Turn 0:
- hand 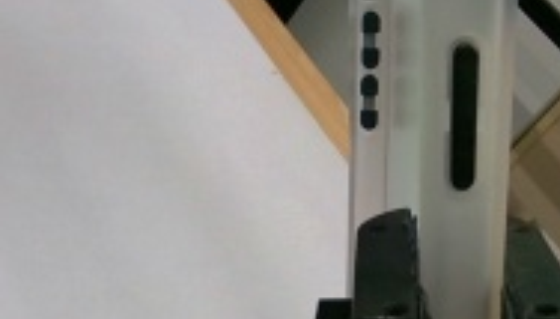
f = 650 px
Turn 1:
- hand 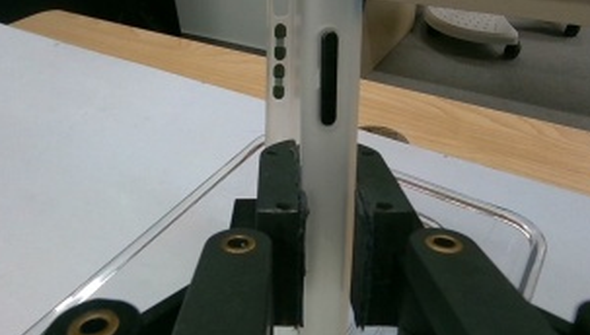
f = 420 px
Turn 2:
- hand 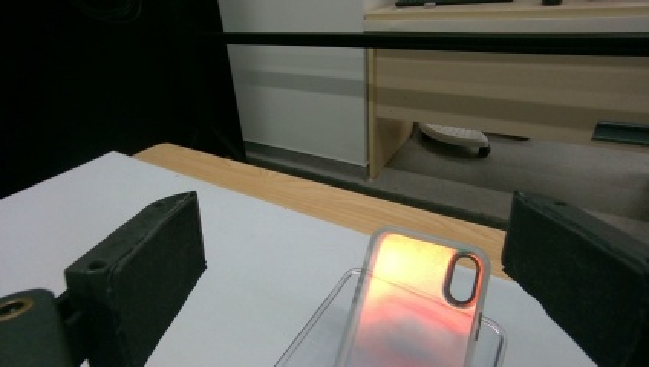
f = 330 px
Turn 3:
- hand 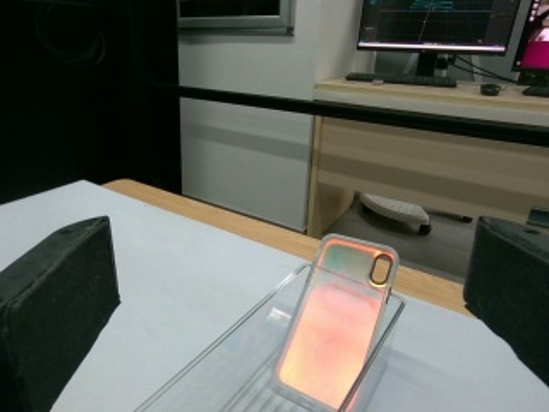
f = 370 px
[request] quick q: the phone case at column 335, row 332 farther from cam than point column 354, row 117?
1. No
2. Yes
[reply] 1
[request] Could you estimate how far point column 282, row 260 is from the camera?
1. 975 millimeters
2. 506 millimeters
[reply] 2
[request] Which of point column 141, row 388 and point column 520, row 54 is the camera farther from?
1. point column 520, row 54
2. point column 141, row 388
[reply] 1
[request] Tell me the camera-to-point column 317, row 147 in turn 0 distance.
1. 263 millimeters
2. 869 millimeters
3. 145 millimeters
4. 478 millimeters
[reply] 4
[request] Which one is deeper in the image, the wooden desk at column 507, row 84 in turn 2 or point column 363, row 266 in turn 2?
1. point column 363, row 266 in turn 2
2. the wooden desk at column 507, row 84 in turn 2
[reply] 2
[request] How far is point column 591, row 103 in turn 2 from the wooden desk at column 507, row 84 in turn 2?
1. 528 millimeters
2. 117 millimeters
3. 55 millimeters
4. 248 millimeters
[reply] 4
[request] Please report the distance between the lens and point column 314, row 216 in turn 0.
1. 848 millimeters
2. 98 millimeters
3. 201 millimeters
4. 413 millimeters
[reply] 4
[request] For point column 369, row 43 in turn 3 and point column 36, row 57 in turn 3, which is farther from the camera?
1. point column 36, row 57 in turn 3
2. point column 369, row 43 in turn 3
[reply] 2
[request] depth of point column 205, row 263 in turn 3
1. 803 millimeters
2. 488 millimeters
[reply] 2
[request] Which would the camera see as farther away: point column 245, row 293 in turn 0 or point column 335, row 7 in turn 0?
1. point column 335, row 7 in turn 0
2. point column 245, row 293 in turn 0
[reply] 1
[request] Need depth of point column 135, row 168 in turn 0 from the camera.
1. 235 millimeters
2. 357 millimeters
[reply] 2
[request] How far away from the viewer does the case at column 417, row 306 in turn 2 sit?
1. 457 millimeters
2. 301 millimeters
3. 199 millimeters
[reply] 3
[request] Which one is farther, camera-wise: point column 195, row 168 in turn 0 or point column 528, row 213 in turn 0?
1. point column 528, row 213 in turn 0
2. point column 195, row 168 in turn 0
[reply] 1
